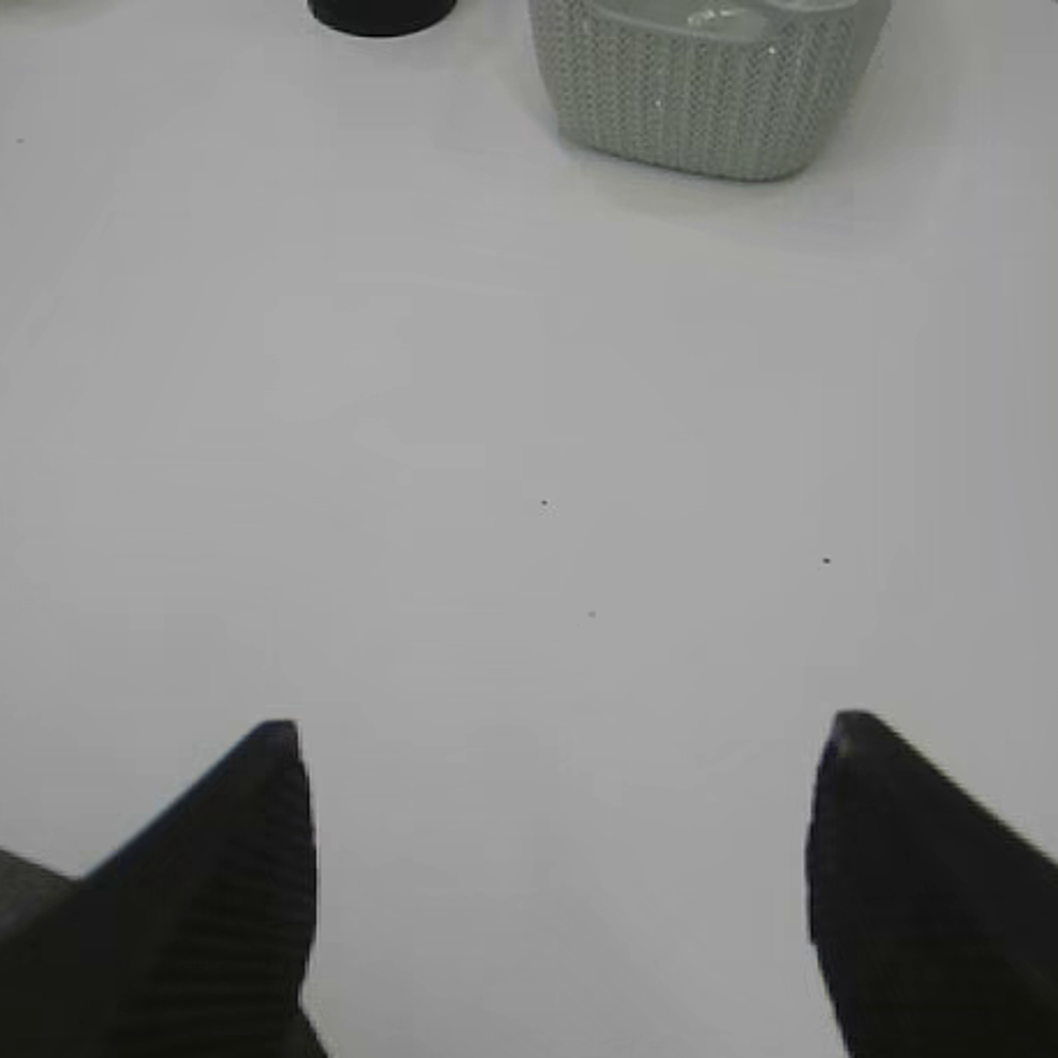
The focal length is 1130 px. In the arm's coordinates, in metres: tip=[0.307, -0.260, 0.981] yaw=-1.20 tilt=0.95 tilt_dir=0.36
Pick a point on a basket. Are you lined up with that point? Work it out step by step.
Basket: pixel (712, 95)
Spot straight below the gripper: (532, 1006)
Offset right in the image: about 0.074 m
Offset up in the image: about 0.340 m
Image right, in the arm's axes = (cos(yaw), sin(yaw)) = (cos(-1.20), sin(-1.20)) = (0.362, -0.932)
Image up, in the arm's axes = (-sin(yaw), cos(yaw)) = (0.932, 0.362)
Move = offset right * image right + offset up * image up = 0.074 * (0.362, -0.932) + 0.340 * (0.932, 0.362) = (0.344, 0.054) m
New position = tip + move = (0.307, -0.260) + (0.344, 0.054) = (0.651, -0.206) m
Distance to move = sqrt(0.344^2 + 0.054^2) = 0.348 m
Lined up (within 0.02 m)? 0.348 >= 0.02, so no
